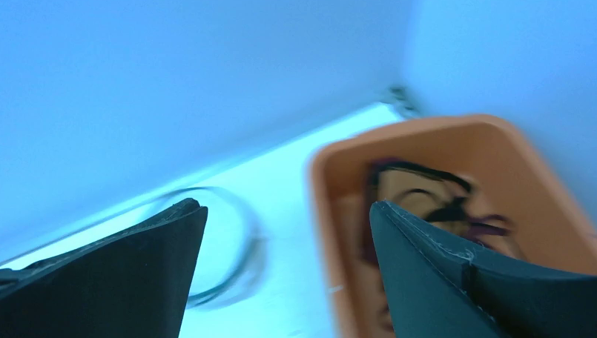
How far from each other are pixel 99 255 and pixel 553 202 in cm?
44.4

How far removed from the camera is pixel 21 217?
502mm

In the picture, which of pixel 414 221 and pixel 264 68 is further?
pixel 264 68

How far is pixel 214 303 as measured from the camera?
44.7cm

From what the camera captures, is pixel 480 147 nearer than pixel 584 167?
No

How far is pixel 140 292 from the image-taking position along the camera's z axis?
0.09m

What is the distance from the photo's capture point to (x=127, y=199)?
564 millimetres

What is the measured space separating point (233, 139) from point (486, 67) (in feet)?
1.32

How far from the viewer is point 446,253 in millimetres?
84

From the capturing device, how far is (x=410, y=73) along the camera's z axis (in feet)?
2.00

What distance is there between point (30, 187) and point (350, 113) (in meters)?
0.54

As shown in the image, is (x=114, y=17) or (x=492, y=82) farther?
(x=492, y=82)

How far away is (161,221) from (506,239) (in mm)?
455

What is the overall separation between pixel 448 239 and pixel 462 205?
14.66 inches

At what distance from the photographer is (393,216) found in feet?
0.40

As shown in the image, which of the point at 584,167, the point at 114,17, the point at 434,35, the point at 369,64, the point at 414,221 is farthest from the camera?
the point at 369,64

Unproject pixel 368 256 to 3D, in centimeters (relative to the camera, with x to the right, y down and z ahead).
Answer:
(9.5, 11.7, 43.7)

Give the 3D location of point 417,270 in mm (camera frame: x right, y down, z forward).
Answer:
(36, 31, 98)

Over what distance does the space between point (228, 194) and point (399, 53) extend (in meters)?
0.40

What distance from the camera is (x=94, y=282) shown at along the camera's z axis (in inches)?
2.63

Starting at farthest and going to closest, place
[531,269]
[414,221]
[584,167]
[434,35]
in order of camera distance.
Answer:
1. [434,35]
2. [584,167]
3. [414,221]
4. [531,269]

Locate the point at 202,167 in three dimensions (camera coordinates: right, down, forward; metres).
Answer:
(-0.174, -0.002, 0.582)

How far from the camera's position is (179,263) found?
0.387ft
